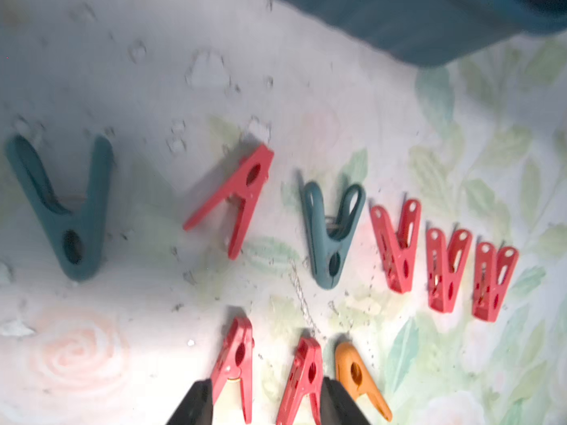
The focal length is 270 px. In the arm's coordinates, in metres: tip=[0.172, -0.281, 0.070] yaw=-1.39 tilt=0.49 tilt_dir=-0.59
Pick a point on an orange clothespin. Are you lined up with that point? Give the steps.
Orange clothespin: pixel (361, 377)
Where the gripper would land: (230, 311)
Error right in the image ≈ 0.079 m
Error up in the image ≈ -0.047 m
Image right, in the arm's axes = (cos(yaw), sin(yaw)) = (cos(-1.39), sin(-1.39)) = (0.180, -0.984)
Image up, in the arm's axes = (-sin(yaw), cos(yaw)) = (0.984, 0.180)
Move = error right × image right + error up × image up = 0.079 × (0.180, -0.984) + (-0.047) × (0.984, 0.180) = (-0.032, -0.086) m
Goal = tip + move = (0.172, -0.281) + (-0.032, -0.086) = (0.140, -0.367) m
Distance to move = √((-0.032)² + (-0.086)²) = 0.092 m
Lined up (within 0.02 m)? 0.092 ≥ 0.02, so no
